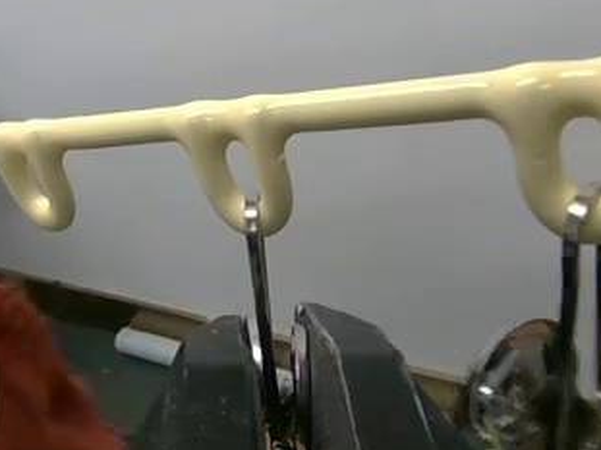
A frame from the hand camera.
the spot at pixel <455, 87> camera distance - 3.6 inches.
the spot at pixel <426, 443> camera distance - 2.8 inches.
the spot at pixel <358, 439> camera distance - 2.8 inches.
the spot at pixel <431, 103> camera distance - 3.8 inches.
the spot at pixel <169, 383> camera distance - 3.2 inches.
